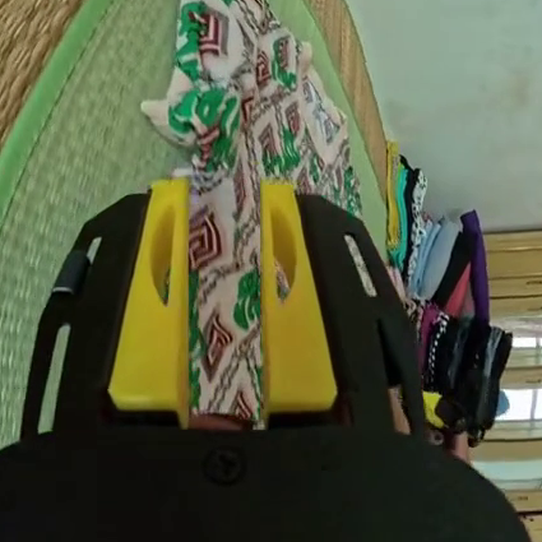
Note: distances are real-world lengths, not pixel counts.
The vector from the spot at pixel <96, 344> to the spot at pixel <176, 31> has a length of 25.8 cm.
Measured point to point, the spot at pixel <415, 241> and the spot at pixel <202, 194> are 109.7 cm apart.
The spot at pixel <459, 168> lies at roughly 133.8 cm from the camera.
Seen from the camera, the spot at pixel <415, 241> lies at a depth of 121.0 cm.
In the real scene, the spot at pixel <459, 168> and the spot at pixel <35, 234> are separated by 153.7 cm, point to point.
